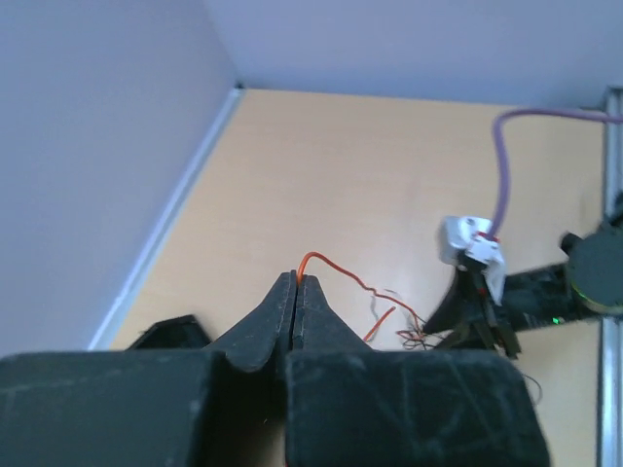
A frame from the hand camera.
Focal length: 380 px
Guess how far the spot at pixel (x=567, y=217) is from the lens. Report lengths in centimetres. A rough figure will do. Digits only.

58

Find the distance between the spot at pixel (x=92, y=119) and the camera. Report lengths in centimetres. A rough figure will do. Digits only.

57

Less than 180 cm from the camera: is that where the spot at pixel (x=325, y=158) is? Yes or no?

yes

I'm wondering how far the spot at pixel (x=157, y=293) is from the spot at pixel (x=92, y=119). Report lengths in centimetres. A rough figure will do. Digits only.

30

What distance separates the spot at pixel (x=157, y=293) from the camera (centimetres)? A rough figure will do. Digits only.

67

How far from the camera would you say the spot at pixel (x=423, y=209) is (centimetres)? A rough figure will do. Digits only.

64

